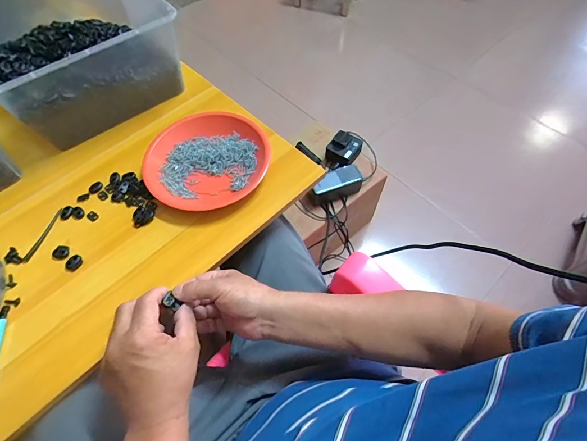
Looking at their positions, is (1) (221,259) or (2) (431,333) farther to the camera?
(1) (221,259)

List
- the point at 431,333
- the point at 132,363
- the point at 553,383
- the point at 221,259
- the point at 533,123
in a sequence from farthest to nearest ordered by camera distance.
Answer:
the point at 533,123, the point at 221,259, the point at 431,333, the point at 132,363, the point at 553,383

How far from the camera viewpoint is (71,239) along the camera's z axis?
1.587ft

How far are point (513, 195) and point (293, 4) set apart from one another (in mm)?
1526

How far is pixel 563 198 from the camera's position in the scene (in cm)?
157.4

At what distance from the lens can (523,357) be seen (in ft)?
0.77

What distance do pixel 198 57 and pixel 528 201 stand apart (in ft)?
5.76

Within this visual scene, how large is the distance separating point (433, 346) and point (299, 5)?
6.326 ft

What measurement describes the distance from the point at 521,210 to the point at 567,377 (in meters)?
1.74

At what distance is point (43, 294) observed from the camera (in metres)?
0.45

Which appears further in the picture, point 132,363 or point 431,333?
point 431,333

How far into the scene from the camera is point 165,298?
38.7 centimetres

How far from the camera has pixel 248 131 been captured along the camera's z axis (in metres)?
0.56

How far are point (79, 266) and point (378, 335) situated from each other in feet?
1.35

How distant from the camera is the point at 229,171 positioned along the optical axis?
53.0cm

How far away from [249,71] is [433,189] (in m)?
1.09

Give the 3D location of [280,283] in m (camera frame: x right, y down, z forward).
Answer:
(-0.021, 0.099, 0.521)

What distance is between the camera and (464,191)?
5.487ft

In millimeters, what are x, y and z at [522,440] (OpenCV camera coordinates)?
(136, 131, 195)

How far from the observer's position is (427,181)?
1688 mm

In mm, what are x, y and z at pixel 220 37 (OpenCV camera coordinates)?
(-332, -835, 1504)

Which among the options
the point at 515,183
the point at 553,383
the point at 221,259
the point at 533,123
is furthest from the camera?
the point at 515,183

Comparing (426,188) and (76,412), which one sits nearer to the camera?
(76,412)
